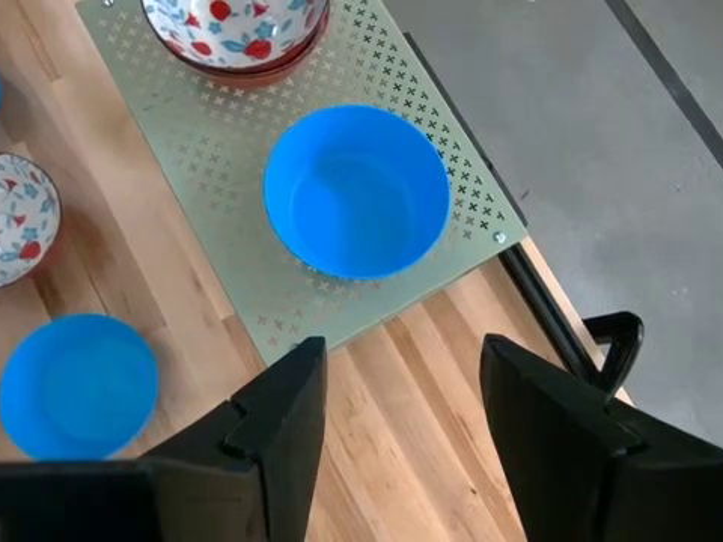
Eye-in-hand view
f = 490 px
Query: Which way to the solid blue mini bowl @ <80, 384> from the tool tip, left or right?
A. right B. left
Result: B
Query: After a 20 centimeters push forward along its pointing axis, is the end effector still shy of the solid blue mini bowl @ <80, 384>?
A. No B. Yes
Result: B
